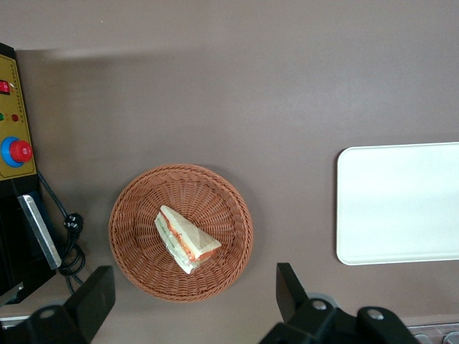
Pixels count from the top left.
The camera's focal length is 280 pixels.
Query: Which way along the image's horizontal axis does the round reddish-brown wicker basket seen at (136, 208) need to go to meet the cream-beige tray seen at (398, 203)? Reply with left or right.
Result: Right.
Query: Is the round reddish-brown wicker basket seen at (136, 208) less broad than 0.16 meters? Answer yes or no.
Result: No.
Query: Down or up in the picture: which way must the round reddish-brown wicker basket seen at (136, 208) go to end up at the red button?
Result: Up.
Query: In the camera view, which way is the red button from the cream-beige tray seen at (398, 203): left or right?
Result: Left.
